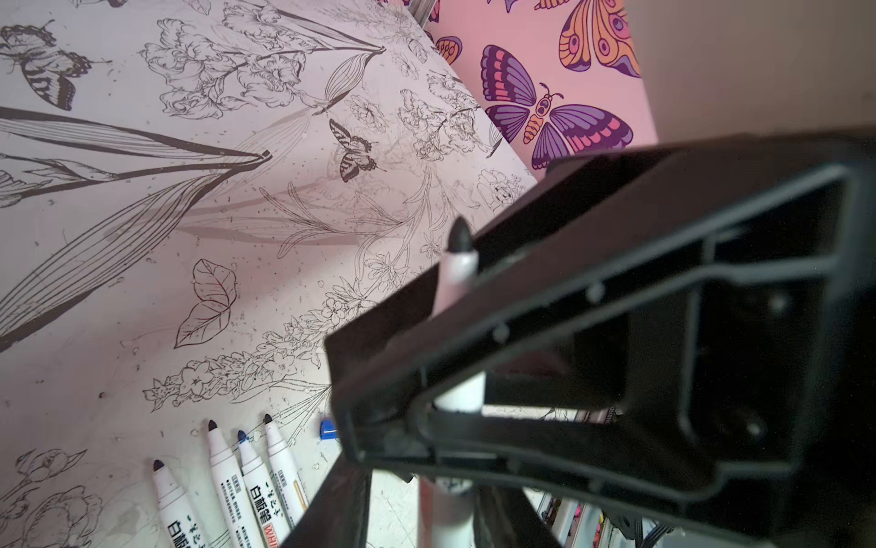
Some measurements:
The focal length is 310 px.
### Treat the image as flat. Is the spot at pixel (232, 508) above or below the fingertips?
below

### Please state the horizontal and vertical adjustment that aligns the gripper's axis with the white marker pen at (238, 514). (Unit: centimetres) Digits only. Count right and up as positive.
-10.7, -11.9

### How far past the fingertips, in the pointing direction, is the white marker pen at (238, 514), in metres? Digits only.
0.043

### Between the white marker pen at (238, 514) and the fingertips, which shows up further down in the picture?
the white marker pen at (238, 514)

